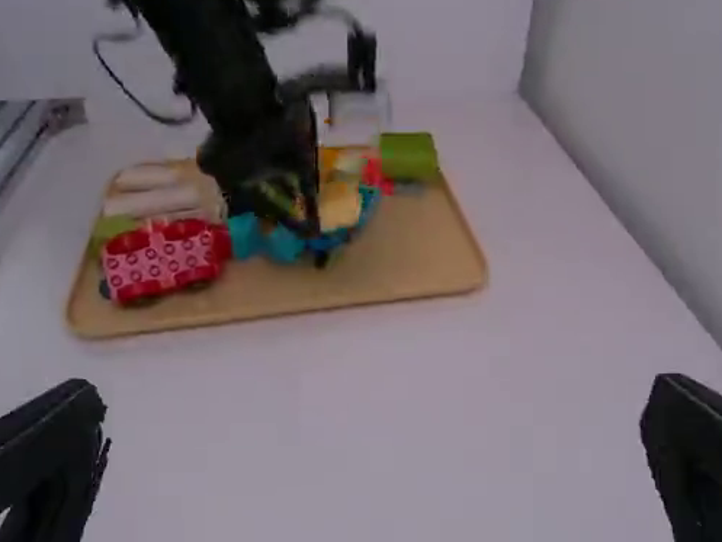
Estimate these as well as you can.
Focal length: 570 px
How wide must the gripper open to fit around the green block @ 407,153 (m)? Number only.

0.06

Please tell me the depth of the tray as seen from the camera. Give it in m. Number only.

0.57

